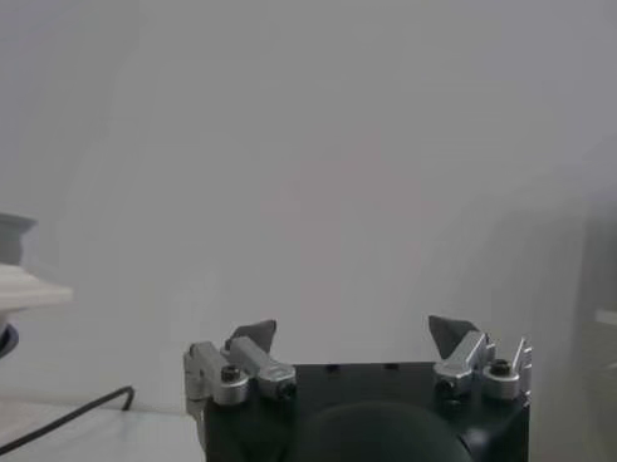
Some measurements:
<question>what is distance of the surface at (8, 91) to the camera
[A] 0.16 m
[B] 0.29 m
[C] 0.97 m
[D] 0.53 m</question>
<answer>[D]</answer>
<question>So how far away from us is the surface at (341, 198) in this picture?
[A] 1.12 m
[B] 0.62 m
[C] 0.34 m</question>
<answer>[B]</answer>
<question>The surface at (57, 204) is how far from the camera?
[A] 1.05 m
[B] 0.55 m</question>
<answer>[B]</answer>
<question>Does the surface at (608, 416) fall at a range of less than 1 m from the camera?
[A] No
[B] Yes</question>
<answer>[B]</answer>
<question>Can you tell how far the surface at (358, 342) is from the camera?
[A] 0.61 m
[B] 0.99 m</question>
<answer>[A]</answer>
<question>From this vantage point, how far off is the surface at (153, 145)?
[A] 0.28 m
[B] 0.57 m</question>
<answer>[B]</answer>
<question>Using depth, how far is the surface at (153, 145) from the surface at (57, 204)?
[A] 0.14 m
[B] 0.22 m</question>
<answer>[A]</answer>
<question>How far is the surface at (608, 416) away from the surface at (221, 47)?
[A] 0.26 m
[B] 0.48 m
[C] 0.87 m</question>
<answer>[C]</answer>
